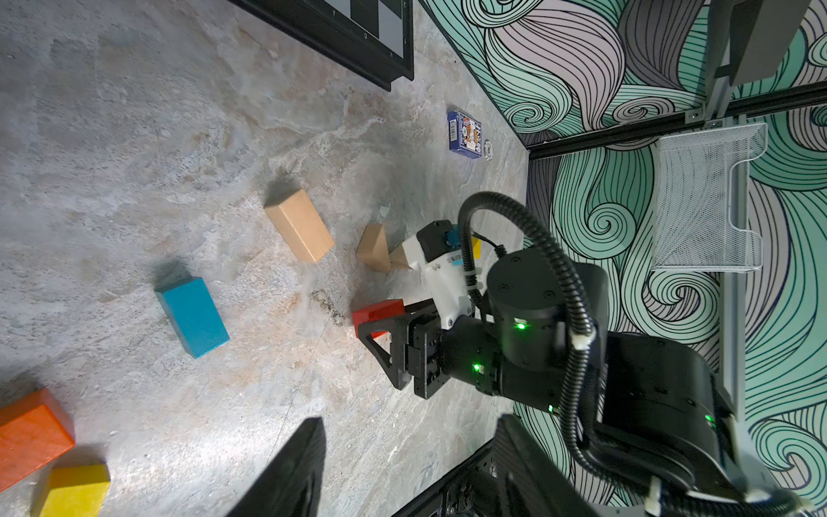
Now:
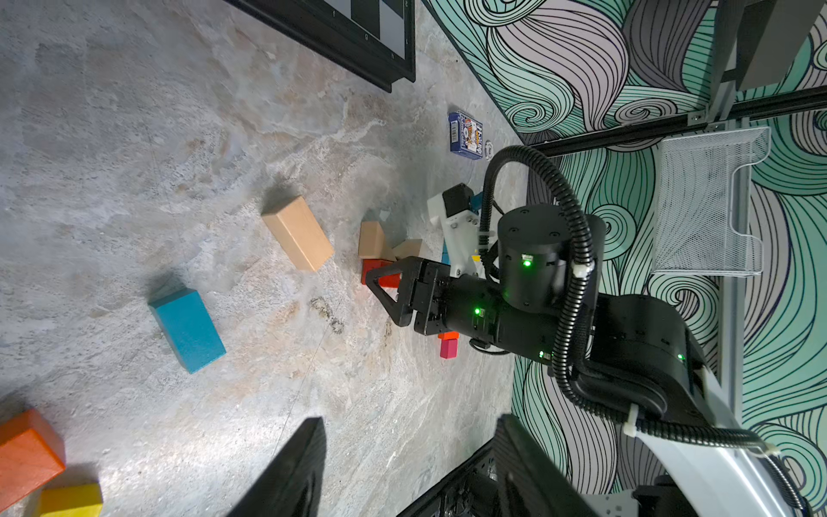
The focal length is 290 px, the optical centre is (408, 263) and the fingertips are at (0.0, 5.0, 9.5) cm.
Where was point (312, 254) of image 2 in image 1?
[313, 246]
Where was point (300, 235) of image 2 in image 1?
[301, 228]
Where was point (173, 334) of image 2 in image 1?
[179, 320]
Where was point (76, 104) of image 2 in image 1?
[88, 97]
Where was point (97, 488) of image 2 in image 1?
[105, 468]
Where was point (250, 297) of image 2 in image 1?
[253, 288]
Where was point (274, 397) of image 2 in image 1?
[276, 387]
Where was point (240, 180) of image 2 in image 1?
[244, 173]
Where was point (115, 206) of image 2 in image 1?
[123, 195]
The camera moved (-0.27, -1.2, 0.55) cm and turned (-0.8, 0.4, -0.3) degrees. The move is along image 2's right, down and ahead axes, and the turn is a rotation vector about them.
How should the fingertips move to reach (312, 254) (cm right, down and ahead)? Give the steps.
Same point in image 1: (313, 246)
Lens distortion: small, but non-square pixels can throw off triangulation
Estimated depth ≈ 26.5 cm
Right of the camera = (x − centre x) × depth / focal length = (312 − 408) × 26.5 / 290 = -8.8 cm
Down from the camera = (y − centre y) × depth / focal length = (254 − 263) × 26.5 / 290 = -0.8 cm
Offset = (right, down, depth) − fingertips = (-8.8, -0.8, 26.5) − (0.0, 5.0, 9.5) = (-8.8, -5.8, 17.0) cm
Would the fingertips close on that exact spot? no
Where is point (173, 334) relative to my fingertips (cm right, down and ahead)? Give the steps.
Same point in image 1: (179, 320)
Lens distortion: small
Corrected for the turn = (179, 320) rotated by (0.8, -0.4, 0.3) degrees = (176, 315)
Disparity in y = 315 − 334 = -19 px
Pixels from centre = 315 − 263 = 52 px
Depth = (focal length × move down − pixels from centre × move ahead) / disparity = (290 × (-1.2) − 52 × 0.55) / (-19) = (-348 − 28.6) / (-19) = -376.6 / (-19) = 19.8 cm
Right of the camera ≈ -16.0 cm
Down from the camera ≈ 4.5 cm
Offset = (right, down, depth) − fingertips = (-16.0, 4.5, 19.8) − (0.0, 5.0, 9.5) = (-16.0, -0.5, 10.3) cm
Would the fingertips close on that exact spot? no
